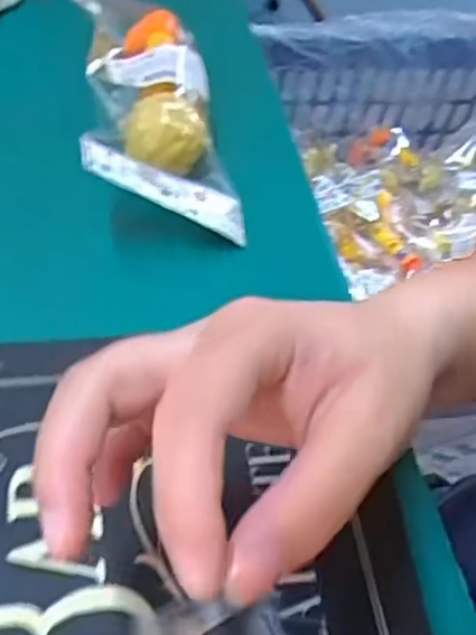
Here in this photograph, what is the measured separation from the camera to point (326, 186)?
40.46 inches

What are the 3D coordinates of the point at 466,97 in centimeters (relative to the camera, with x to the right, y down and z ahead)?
(38.5, -37.0, 126.6)

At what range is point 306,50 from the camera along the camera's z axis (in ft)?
3.77

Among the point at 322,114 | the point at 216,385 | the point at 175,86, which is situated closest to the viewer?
the point at 216,385

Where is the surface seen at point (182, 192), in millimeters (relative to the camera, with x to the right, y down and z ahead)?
(-30, -67, 391)

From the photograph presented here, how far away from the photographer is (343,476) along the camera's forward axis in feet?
0.65

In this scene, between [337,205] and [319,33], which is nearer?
[337,205]

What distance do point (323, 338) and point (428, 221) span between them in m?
0.93

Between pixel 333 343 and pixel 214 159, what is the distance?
23.2 centimetres

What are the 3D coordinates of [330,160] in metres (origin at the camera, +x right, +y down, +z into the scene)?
(0.145, -0.245, 1.160)

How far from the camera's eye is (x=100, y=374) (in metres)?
0.20

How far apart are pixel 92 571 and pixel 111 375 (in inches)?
5.00

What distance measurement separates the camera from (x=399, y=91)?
3.984ft

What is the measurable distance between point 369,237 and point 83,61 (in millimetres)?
600

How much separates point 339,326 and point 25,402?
0.564ft

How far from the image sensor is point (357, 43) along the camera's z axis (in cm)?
114.1

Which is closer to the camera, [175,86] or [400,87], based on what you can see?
[175,86]

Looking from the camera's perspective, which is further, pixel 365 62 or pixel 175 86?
pixel 365 62

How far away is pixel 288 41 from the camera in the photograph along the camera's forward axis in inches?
44.36

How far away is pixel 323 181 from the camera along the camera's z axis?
103.1 centimetres

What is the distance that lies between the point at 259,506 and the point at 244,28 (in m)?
0.48

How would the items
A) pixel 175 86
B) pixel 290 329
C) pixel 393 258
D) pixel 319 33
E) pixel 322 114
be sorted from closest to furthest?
pixel 290 329, pixel 175 86, pixel 393 258, pixel 319 33, pixel 322 114

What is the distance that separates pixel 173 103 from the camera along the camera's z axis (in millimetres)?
392
